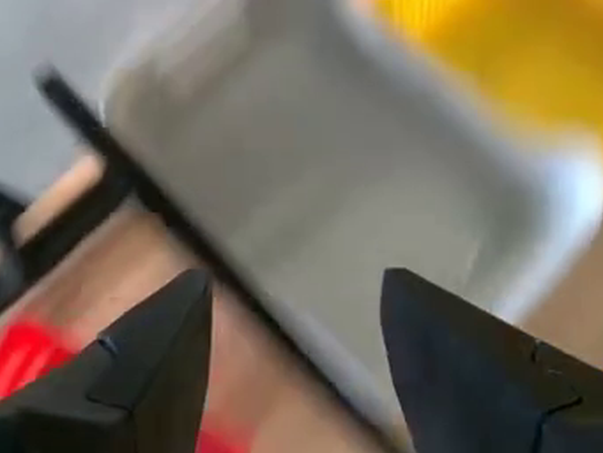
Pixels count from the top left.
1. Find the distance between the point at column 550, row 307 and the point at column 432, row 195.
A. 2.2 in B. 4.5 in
B
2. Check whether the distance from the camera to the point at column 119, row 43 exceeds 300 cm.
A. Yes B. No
B
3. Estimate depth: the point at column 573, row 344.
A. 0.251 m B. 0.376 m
B
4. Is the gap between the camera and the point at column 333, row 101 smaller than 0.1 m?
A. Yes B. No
B
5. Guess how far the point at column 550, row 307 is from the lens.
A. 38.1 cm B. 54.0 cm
A
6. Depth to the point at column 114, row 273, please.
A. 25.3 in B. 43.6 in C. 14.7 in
C
